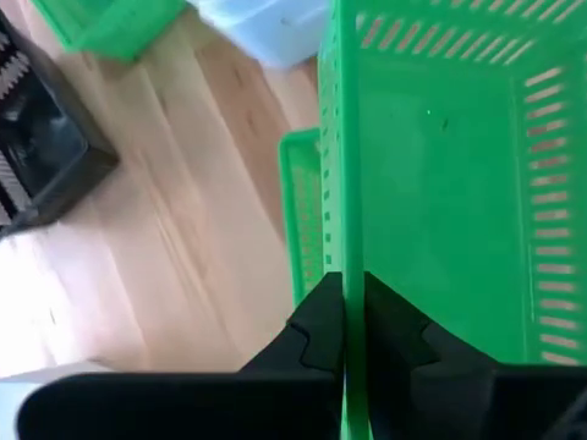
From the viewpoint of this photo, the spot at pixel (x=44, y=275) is 34.6cm away.
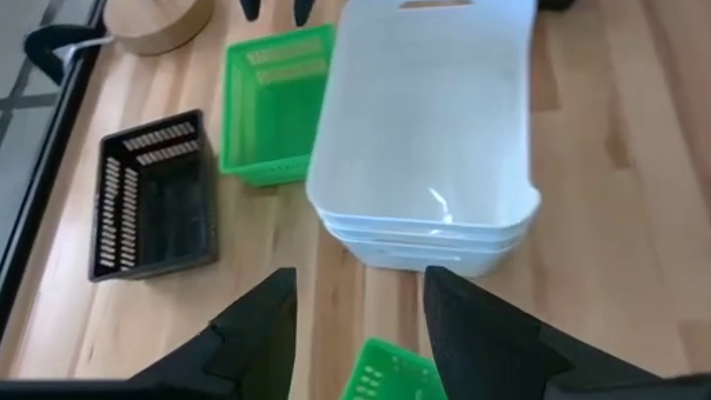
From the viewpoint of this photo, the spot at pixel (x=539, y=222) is 37.5cm away.
